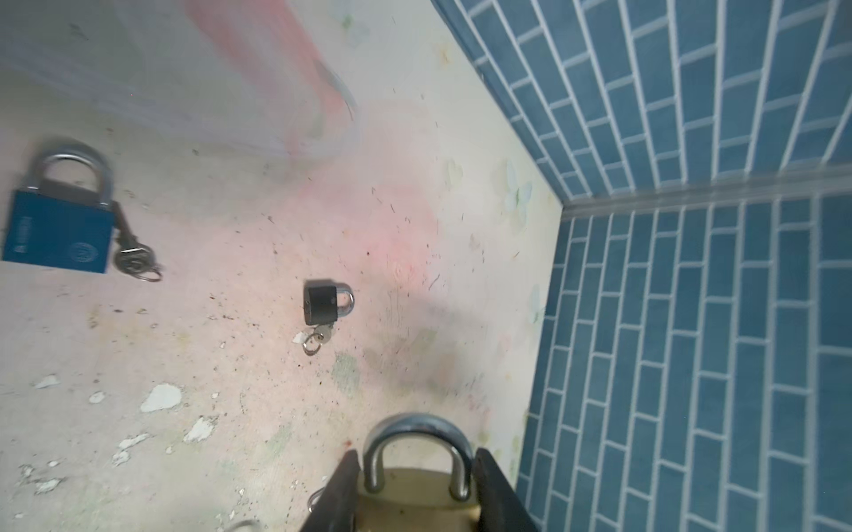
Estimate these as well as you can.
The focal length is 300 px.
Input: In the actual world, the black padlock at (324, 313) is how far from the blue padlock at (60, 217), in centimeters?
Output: 16.7
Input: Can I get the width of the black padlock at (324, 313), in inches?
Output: 1.5
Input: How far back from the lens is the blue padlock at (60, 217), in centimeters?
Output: 16.1
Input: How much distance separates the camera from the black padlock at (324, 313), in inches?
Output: 10.8
